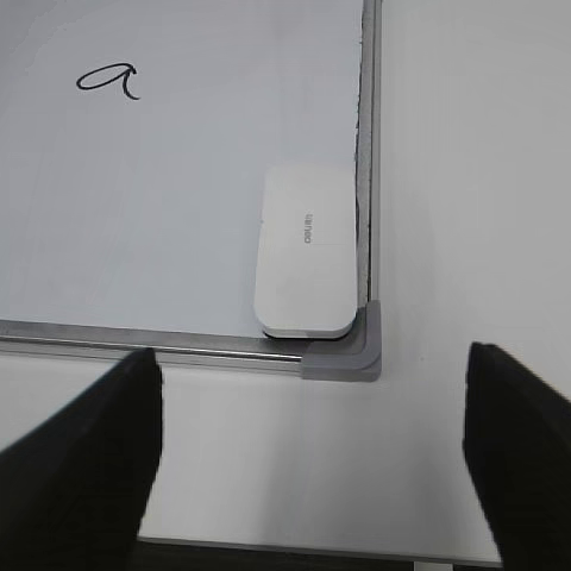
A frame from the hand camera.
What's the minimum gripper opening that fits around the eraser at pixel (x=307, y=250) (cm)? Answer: 6.1cm
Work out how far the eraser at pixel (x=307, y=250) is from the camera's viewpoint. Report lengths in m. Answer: 0.358m
